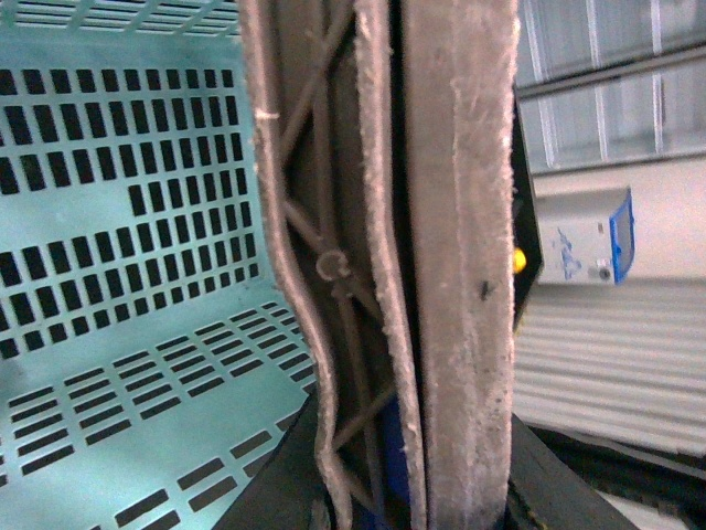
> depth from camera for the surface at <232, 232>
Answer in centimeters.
35.3 centimeters
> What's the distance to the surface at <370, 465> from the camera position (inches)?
2.8 inches
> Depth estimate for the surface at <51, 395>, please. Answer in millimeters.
273 millimeters
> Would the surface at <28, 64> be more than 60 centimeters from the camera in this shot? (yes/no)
no
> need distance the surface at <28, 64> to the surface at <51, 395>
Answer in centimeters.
19.6 centimeters
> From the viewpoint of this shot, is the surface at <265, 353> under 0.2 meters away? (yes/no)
no
